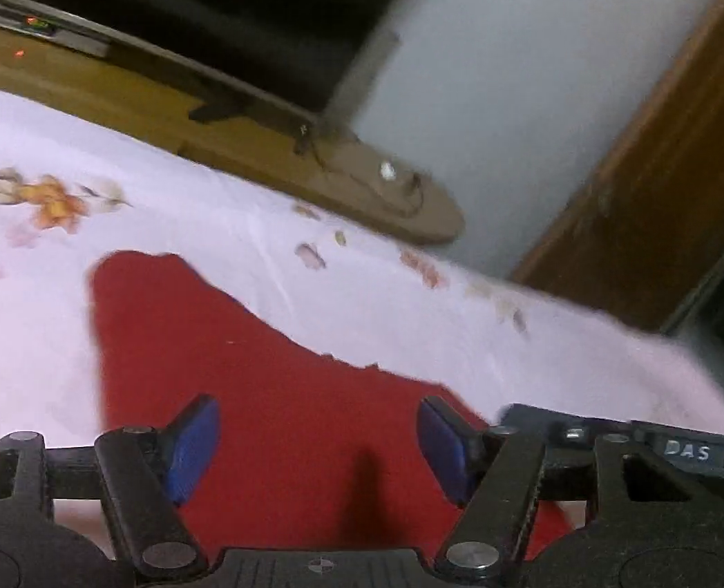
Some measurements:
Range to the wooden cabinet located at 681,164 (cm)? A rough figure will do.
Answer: 147
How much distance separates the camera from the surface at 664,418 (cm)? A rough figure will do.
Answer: 71
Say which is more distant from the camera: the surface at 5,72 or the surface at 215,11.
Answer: surface at 215,11
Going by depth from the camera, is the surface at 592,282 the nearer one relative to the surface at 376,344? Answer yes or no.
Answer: No.
